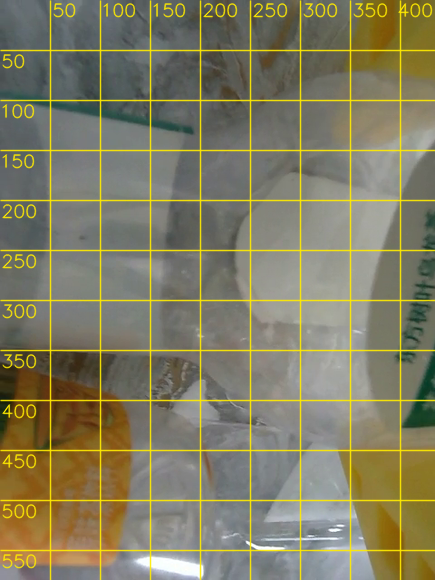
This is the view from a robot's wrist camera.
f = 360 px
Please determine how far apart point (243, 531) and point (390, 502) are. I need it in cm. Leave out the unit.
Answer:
12.7
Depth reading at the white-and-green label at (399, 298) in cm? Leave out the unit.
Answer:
5.7
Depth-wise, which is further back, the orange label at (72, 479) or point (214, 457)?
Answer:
point (214, 457)
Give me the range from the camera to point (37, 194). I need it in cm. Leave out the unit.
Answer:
7.9
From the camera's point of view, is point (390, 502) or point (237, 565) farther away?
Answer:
point (237, 565)
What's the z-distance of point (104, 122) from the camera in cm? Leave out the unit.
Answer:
7.8
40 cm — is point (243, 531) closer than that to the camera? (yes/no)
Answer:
yes
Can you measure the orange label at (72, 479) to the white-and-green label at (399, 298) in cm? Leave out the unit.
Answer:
6.4
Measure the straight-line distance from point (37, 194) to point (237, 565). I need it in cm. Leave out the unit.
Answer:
19.6
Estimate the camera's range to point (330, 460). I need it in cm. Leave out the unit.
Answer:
16.5
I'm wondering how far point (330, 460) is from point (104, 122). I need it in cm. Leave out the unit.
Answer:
16.6
